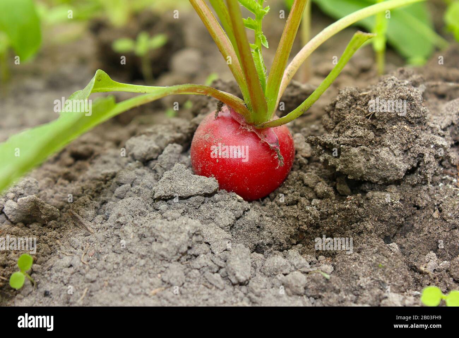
need width of the green sprout at (141, 49)
(in millimetres)
Answer:
24 millimetres
need distance the radish at (240, 155) to the green stem at (325, 83)
1) 127 millimetres
2) 34 millimetres
3) 66 millimetres
Answer:
2)
Please estimate the real-world length of the radish at (240, 155), taking its longest visible dimension.
1) 31 millimetres
2) 57 millimetres
3) 17 millimetres
Answer:
1)
What's the camera depth reading for the green stem at (325, 83)?
1) 171 millimetres
2) 270 millimetres
Answer:
1)
